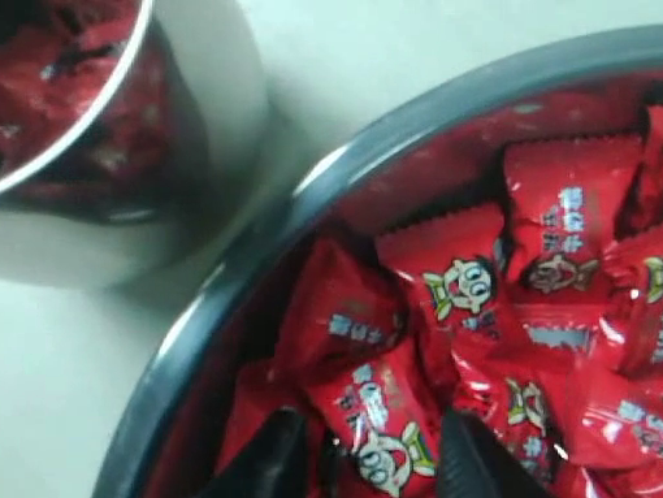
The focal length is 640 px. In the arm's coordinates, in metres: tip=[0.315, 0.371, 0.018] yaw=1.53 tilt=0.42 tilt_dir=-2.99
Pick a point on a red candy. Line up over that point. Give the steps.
Red candy: pixel (567, 185)
Where the gripper would land: (375, 449)
Offset right in the picture ≈ 0.038 m
Offset up in the picture ≈ 0.055 m
Picture right, in the arm's axes = (cos(yaw), sin(yaw)) = (cos(1.53), sin(1.53)) = (0.041, 0.999)
Picture up, in the arm's axes = (-sin(yaw), cos(yaw)) = (-0.999, 0.041)
Move = offset right × picture right + offset up × picture up = 0.038 × (0.041, 0.999) + 0.055 × (-0.999, 0.041) = (-0.053, 0.040) m
Target = tip + move = (0.315, 0.371) + (-0.053, 0.040) = (0.262, 0.411) m
Length of the move = √((-0.053)² + 0.040²) = 0.066 m
Lined up already (within 0.02 m)? 0.066 ≥ 0.02, so no
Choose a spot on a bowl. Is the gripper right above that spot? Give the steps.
Bowl: pixel (79, 233)
Where the gripper would land: (375, 449)
Offset right in the picture ≈ -0.045 m
Offset up in the picture ≈ 0.038 m
Picture right, in the arm's axes = (cos(yaw), sin(yaw)) = (cos(1.53), sin(1.53)) = (0.041, 0.999)
Picture up, in the arm's axes = (-sin(yaw), cos(yaw)) = (-0.999, 0.041)
Move = offset right × picture right + offset up × picture up = -0.045 × (0.041, 0.999) + 0.038 × (-0.999, 0.041) = (-0.040, -0.043) m
Target = tip + move = (0.315, 0.371) + (-0.040, -0.043) = (0.275, 0.328) m
Length of the move = √((-0.040)² + (-0.043)²) = 0.059 m
Lined up (within 0.02 m)? 0.059 ≥ 0.02, so no
